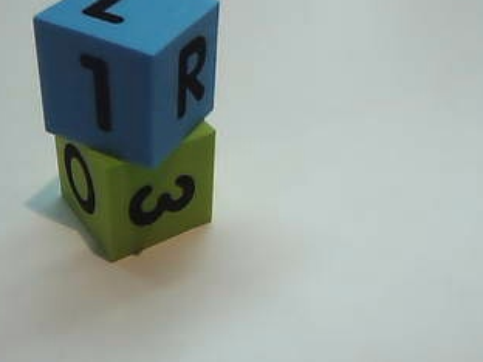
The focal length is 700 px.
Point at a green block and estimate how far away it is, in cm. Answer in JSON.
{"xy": [133, 206], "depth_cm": 28.1}
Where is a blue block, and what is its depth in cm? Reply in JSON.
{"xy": [127, 47], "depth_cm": 23.7}
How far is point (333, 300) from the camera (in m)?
0.279
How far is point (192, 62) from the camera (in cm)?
26.4
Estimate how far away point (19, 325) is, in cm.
26.3
